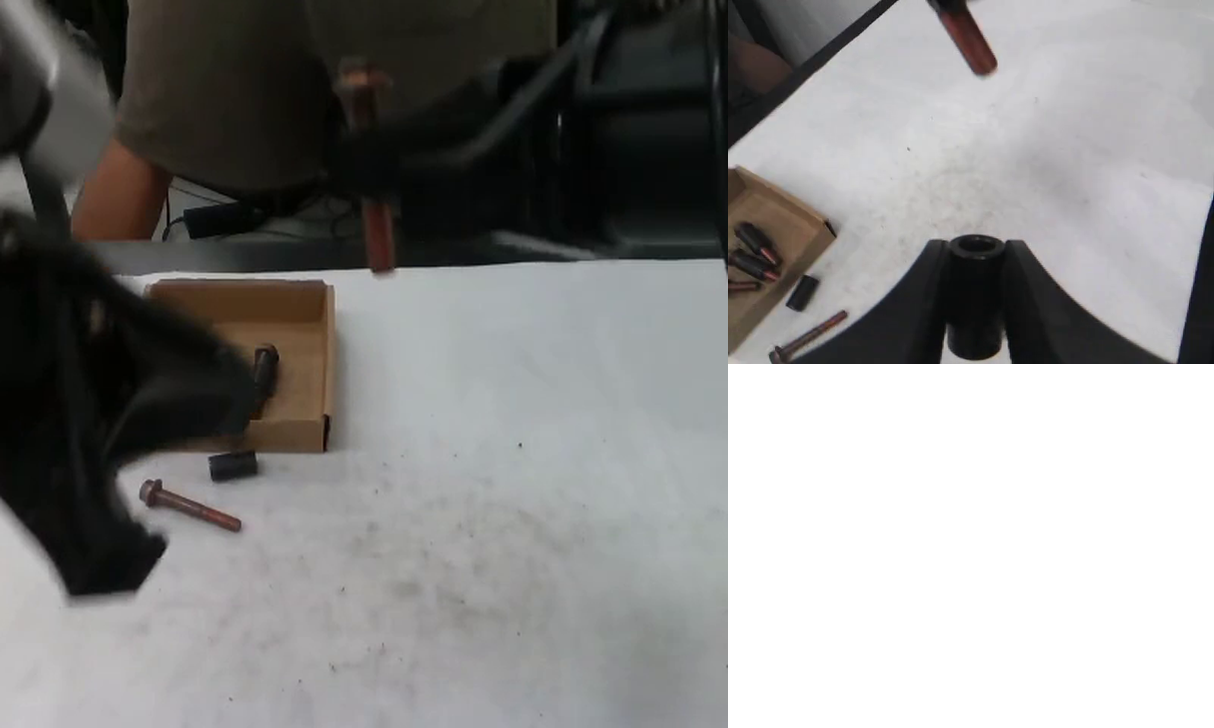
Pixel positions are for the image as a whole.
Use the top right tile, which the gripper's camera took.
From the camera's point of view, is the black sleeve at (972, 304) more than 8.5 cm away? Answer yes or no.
Yes
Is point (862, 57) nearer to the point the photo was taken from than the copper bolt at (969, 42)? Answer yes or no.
No
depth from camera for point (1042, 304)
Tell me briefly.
Point (1042, 304) sits about 7.9 cm away.
